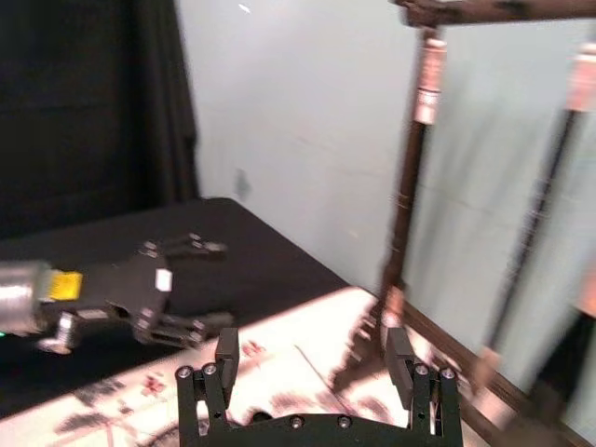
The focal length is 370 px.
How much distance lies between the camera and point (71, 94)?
862 mm

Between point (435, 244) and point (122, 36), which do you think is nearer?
point (435, 244)

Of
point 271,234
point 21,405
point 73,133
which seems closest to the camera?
point 21,405

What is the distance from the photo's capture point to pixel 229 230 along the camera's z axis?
2.351 ft

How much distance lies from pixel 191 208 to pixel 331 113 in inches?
15.09

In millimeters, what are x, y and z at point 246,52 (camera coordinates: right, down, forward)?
(-106, -367, 782)

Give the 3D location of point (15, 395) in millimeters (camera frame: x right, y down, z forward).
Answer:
(-292, 179, 378)

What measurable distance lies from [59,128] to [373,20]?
29.99 inches

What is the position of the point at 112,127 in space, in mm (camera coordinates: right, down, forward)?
(-475, -250, 942)

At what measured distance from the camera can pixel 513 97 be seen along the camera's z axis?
0.440m

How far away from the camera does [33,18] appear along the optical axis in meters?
0.780

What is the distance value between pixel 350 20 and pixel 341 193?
28.0 cm

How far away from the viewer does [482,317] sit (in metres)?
0.545

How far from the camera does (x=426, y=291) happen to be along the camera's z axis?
63.1cm

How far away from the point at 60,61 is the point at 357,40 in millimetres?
701

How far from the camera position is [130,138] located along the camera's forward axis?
3.224 feet

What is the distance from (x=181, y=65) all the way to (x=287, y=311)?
2.514 feet

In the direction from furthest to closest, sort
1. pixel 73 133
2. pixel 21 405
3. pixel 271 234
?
pixel 73 133 > pixel 271 234 > pixel 21 405

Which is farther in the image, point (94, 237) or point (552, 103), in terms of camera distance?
point (94, 237)

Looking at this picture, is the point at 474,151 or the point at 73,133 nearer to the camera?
the point at 474,151

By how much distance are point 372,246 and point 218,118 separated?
0.570 meters

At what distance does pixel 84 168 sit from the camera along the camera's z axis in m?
0.924

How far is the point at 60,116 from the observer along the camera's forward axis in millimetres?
860
